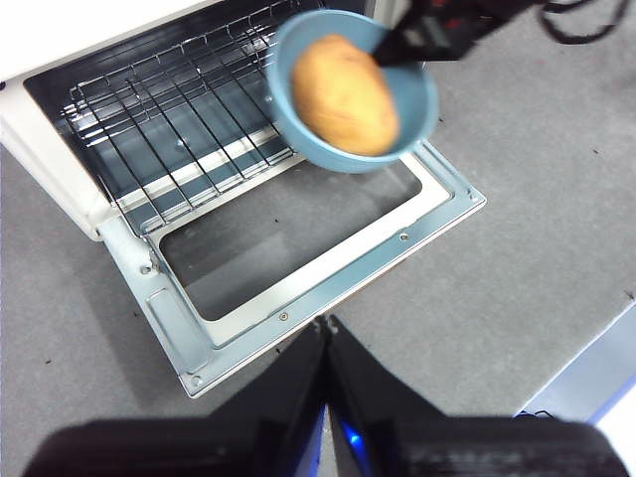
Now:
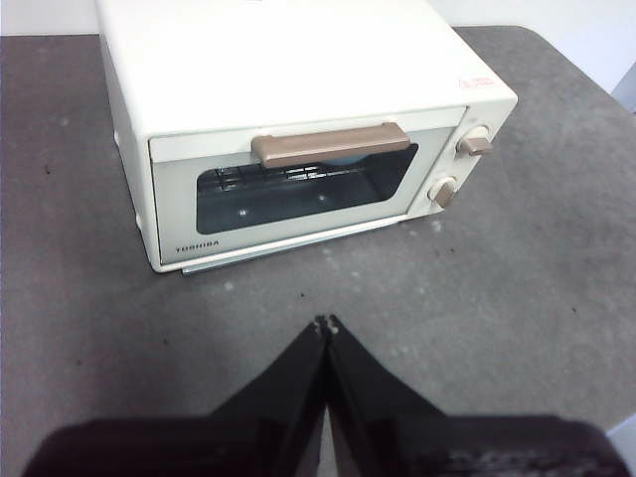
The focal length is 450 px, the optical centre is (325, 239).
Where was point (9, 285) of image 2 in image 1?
out of view
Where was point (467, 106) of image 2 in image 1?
out of view
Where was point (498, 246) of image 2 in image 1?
[494, 100]
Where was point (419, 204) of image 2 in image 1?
hidden
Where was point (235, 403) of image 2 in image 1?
on the gripper
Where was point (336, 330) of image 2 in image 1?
on the gripper
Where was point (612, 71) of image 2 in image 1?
out of view
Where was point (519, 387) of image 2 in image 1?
[542, 257]
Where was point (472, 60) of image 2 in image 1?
out of view
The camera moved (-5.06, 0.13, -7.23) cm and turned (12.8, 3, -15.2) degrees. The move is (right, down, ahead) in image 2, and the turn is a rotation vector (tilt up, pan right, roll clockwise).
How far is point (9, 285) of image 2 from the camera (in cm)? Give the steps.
Match in image 1: out of view, so can't triangulate
Estimated depth ≈ 42.8 cm
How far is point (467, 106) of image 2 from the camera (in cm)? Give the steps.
Match in image 1: out of view, so can't triangulate
Estimated depth ≈ 42.9 cm
